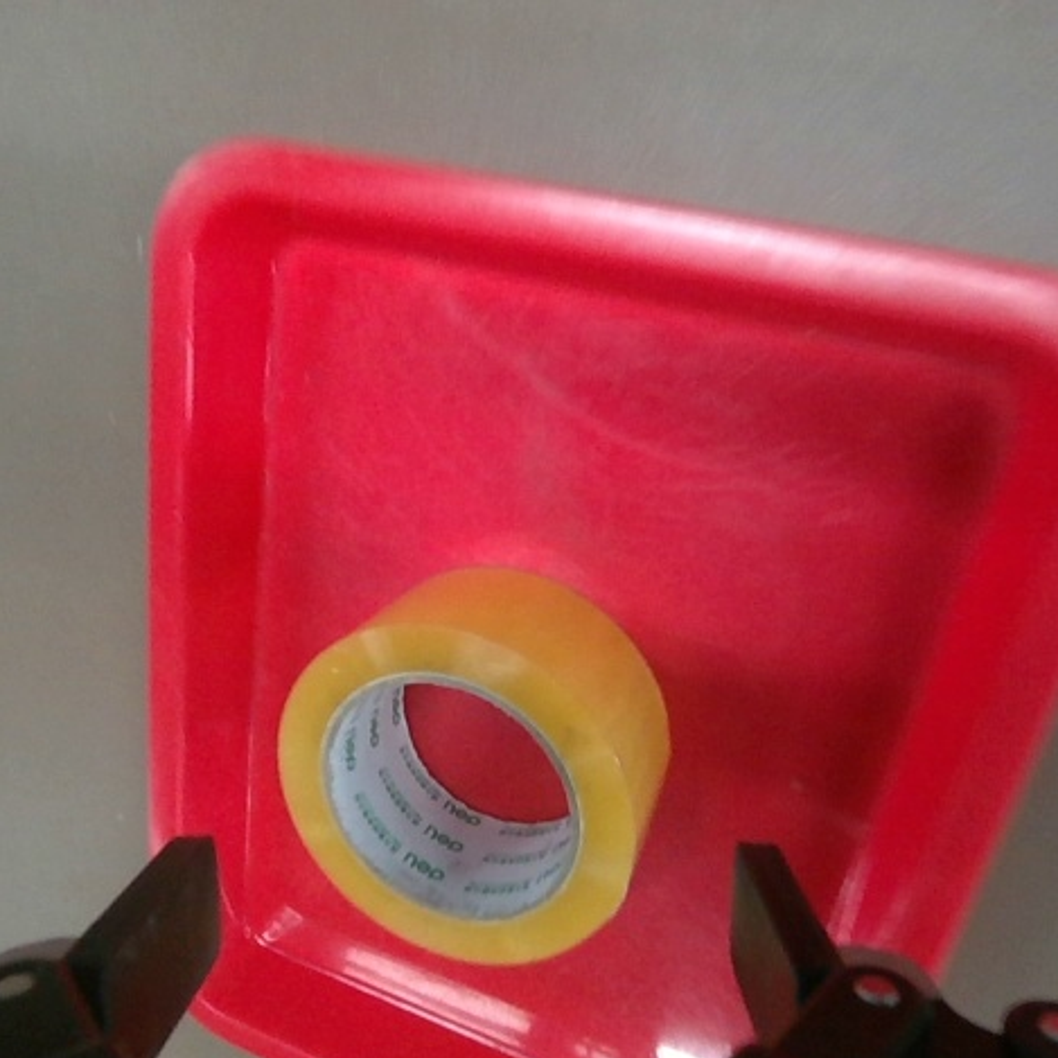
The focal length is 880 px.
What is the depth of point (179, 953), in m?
0.133
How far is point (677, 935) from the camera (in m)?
0.300
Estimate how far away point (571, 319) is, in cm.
24.9
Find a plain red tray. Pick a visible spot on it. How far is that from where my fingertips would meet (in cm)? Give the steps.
Where the fingertips would meet: pixel (485, 862), depth ≈ 16.4 cm
Plain red tray: pixel (844, 468), depth ≈ 23.7 cm
Ahead = object depth − fingertip depth = 23.7 − 16.4 = 7.3 cm
Right of the fingertips ≈ 9.3 cm
Down from the fingertips ≈ -8.1 cm
Total distance = √(ahead² + right² + down²) = √(7.3² + 9.3² + (-8.1)²) = 14.3 cm
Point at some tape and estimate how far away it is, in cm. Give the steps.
Position in the image: (474, 885)
Edge pixels: (377, 614), (596, 928)
Size in the image = √((596 − 377)² + (928 − 614)²) = 383 px
Real size ≈ 10.9 cm
Distance from the camera = focal length × real size ÷ size in the image = 880 × 10.9 ÷ 383 = 25.0 cm
